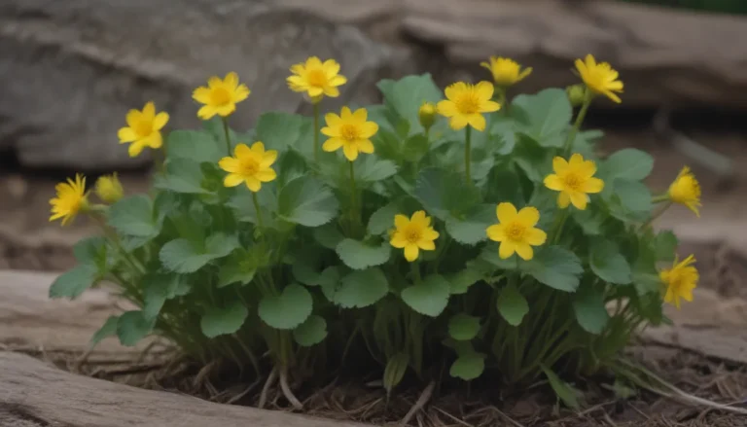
How wide is the yellow flower at pixel <468, 104> where the fingers would close on it? Measure in cm. A rough figure will do. Tell me briefly.
=> About 3 cm.
Guess the length of the clump of foliage. Measure in cm. A rough figure will do. Tell me briefly.
=> Somewhere around 33 cm.
